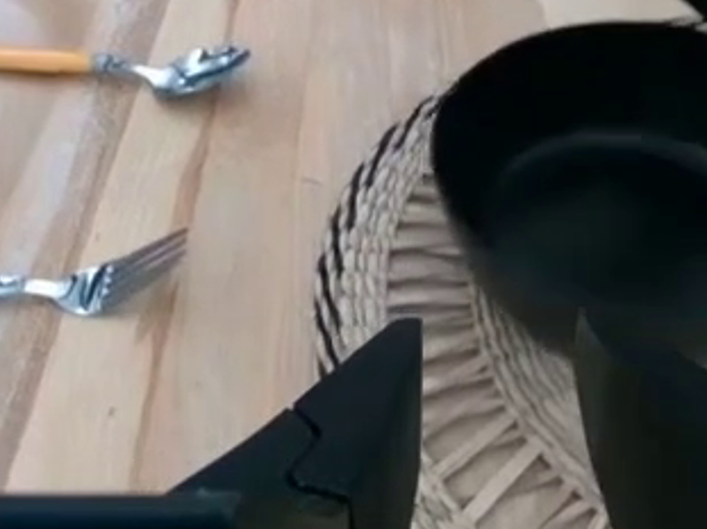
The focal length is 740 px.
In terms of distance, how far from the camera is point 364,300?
0.305m

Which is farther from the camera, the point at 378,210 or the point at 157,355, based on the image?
the point at 378,210

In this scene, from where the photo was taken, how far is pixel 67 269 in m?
0.343

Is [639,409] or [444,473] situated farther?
[444,473]

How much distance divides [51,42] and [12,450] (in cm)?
27.7

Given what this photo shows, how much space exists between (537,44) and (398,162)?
0.290 feet

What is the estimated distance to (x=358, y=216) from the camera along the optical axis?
33.5cm

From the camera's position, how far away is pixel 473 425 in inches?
10.41

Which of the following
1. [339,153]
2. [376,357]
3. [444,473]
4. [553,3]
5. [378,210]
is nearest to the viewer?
[376,357]

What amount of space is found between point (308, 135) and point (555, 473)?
21.3 cm

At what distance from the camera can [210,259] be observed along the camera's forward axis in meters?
0.336

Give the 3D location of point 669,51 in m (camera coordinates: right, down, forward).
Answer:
(0.133, -0.090, 0.294)

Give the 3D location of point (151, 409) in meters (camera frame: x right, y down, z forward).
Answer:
(-0.076, 0.055, 0.292)

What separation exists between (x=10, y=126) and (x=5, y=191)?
0.053 metres

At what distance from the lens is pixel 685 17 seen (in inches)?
16.00

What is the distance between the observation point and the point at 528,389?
0.269m

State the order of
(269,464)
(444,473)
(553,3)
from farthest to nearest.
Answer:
(553,3) → (444,473) → (269,464)

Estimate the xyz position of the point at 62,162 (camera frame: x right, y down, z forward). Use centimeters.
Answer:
(-14.8, -5.3, 38.9)

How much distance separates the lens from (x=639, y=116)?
308mm

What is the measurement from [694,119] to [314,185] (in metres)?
0.175

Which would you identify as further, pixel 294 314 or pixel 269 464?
pixel 294 314

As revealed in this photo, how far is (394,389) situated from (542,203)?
0.770 feet

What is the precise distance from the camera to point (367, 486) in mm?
63
